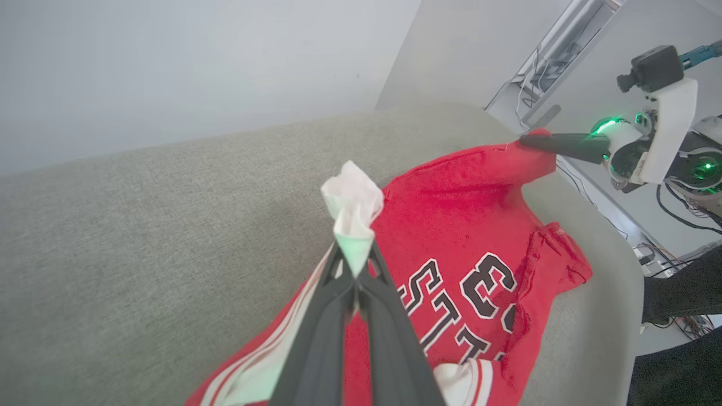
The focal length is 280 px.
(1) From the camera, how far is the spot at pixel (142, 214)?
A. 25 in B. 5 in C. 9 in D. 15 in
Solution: C.
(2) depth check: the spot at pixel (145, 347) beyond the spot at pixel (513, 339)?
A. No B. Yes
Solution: A.
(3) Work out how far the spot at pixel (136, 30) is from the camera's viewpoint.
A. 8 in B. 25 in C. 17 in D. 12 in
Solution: D.
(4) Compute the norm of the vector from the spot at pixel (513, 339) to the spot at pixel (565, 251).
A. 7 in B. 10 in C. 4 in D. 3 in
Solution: A.
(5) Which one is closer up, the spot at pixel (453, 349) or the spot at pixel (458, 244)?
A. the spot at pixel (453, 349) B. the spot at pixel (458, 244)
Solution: A.
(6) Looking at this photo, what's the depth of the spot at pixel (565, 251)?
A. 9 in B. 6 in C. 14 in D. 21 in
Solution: C.
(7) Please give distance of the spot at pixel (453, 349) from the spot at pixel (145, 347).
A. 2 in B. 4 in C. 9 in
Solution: C.
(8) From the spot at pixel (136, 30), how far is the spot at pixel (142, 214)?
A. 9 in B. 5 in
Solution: A.
